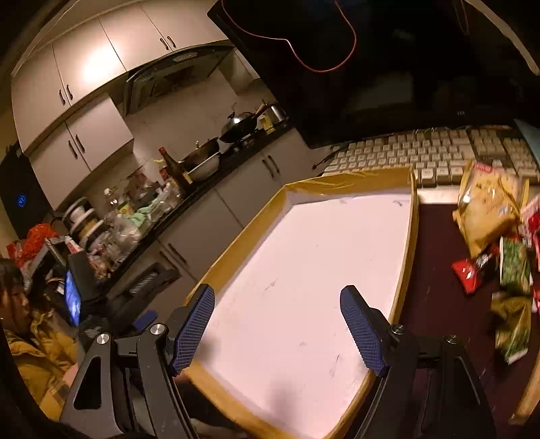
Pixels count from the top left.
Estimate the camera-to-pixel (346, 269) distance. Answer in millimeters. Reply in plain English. 209mm or so.
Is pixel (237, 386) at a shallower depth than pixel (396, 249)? yep
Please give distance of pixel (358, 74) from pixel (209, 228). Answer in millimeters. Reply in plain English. Looks like 904mm.
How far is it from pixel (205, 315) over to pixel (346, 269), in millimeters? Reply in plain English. 158mm
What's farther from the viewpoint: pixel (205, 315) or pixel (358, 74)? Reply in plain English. It's pixel (358, 74).
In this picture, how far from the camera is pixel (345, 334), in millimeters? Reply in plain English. 155mm, roughly.
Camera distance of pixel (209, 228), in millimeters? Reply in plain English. About 997mm from the camera.
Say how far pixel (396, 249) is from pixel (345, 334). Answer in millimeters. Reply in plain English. About 100mm, straight-line.
